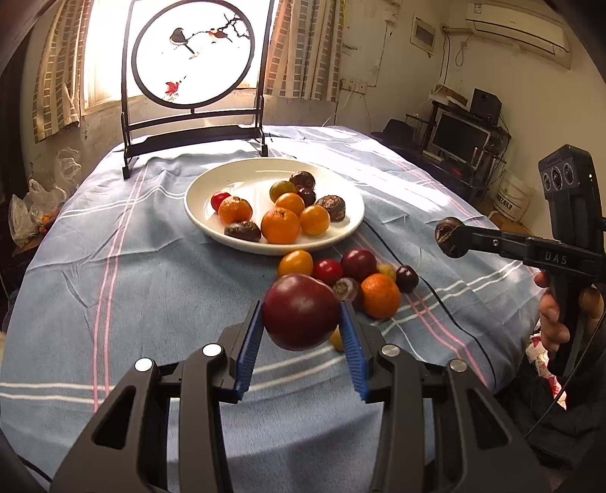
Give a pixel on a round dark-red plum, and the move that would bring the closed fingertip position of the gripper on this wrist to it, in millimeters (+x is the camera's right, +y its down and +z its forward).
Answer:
(301,317), offset (1, -3, -26)

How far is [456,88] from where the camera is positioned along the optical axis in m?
1.090

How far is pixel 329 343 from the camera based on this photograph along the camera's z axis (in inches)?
7.60

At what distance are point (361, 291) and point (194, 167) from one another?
426mm

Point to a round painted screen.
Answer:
(193, 57)

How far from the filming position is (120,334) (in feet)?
0.522

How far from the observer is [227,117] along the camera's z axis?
3.508 feet

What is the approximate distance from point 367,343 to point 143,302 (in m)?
0.214

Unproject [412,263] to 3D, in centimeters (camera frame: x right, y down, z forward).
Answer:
(14.8, 1.9, 28.3)

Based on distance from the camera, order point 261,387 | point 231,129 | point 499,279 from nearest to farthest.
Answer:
point 261,387 < point 499,279 < point 231,129

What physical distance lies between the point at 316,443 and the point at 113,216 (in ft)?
1.286

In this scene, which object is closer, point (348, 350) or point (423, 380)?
point (423, 380)

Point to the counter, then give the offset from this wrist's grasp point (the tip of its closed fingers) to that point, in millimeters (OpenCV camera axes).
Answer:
(125, 288), offset (-188, 8, 66)

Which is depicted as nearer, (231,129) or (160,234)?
(160,234)

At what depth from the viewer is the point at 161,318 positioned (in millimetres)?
183

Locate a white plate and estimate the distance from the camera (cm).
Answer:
[352, 224], 28.7 cm

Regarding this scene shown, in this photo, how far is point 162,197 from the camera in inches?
12.55

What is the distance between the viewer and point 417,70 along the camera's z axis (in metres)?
1.194

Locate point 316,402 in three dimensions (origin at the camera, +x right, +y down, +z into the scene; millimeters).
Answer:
(12, 117, 149)

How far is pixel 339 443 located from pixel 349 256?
6.94 inches

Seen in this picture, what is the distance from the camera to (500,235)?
133mm
